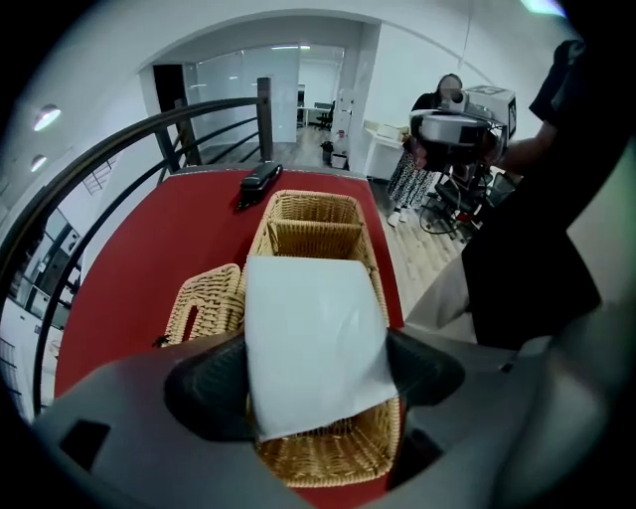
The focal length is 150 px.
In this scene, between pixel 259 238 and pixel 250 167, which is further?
pixel 250 167

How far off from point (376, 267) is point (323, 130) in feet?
20.671

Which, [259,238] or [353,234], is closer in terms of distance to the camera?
[259,238]

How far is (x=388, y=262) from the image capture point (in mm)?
278

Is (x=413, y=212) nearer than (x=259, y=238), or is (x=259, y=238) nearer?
(x=259, y=238)

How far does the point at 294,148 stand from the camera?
115.84 inches

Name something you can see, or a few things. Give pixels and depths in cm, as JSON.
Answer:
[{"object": "white square packet", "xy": [314, 337], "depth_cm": 6.8}]

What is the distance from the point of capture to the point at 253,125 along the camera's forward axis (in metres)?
2.779

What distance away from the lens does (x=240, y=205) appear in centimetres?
31.4

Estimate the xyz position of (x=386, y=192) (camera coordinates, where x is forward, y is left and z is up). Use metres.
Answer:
(2.054, -0.972, 0.952)

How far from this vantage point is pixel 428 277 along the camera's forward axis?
1.228 meters

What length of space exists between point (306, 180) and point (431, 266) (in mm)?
1492

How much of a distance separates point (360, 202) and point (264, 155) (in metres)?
2.077

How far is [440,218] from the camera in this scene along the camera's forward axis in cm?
166.7

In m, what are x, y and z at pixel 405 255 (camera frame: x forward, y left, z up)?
(1.356, -0.828, -0.004)

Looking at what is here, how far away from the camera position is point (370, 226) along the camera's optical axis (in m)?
0.333

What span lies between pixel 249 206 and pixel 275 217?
16.9 centimetres

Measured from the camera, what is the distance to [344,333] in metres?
0.073
